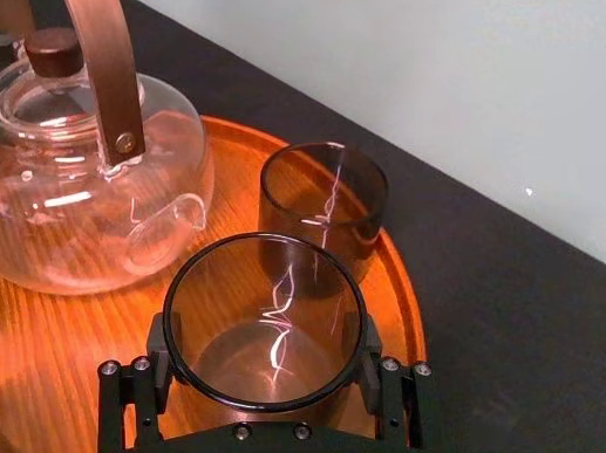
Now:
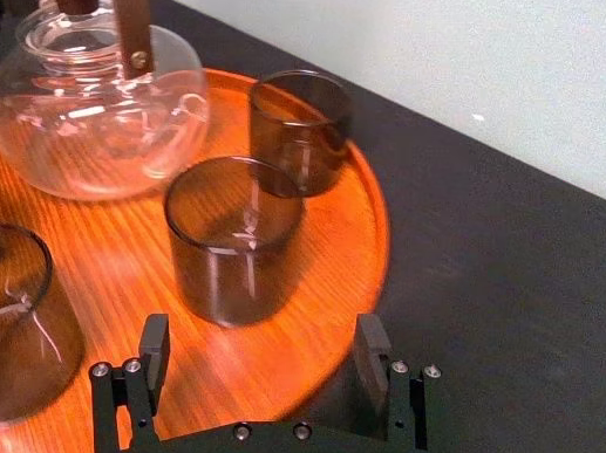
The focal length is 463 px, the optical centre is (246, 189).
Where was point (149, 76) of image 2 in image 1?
[138, 159]
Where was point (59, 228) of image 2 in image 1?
[27, 327]
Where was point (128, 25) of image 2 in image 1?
[110, 104]
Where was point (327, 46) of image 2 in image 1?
[354, 92]
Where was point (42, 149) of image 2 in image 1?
[9, 237]
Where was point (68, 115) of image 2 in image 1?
[41, 203]
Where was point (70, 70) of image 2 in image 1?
[44, 148]
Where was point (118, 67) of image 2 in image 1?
[100, 148]
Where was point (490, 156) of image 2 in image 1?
[545, 243]
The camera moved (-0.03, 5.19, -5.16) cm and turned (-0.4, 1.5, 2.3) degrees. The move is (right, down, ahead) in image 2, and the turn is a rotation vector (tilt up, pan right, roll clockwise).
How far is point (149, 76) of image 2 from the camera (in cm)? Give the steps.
In image 1: (138, 159)
Lens distortion: small
With the camera's turn undone = (138, 159) rotated by (0.4, -1.5, -2.3) degrees = (124, 160)
Parallax in y = 160 - 76 = 84 px
Pixels from centre = 160 - 189 = -29 px
Depth = (focal length * move down - pixels from centre * move ahead) / parallax = (463 * 5.19 - (-29) * (-5.16)) / 84 = (2402.97 - 149.64) / 84 = 2253.33 / 84 = 26.8 cm
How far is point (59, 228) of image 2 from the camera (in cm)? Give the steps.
In image 1: (27, 327)
Lens distortion: small
With the camera's turn undone = (27, 327) rotated by (0.4, -1.5, -2.3) degrees = (18, 334)
Parallax in y = 334 - 228 = 106 px
Pixels from centre = 334 - 189 = 145 px
Depth = (focal length * move down - pixels from centre * move ahead) / parallax = (463 * 5.19 - 145 * (-5.16)) / 106 = (2402.97 - (-748.2)) / 106 = 3151.17 / 106 = 29.7 cm
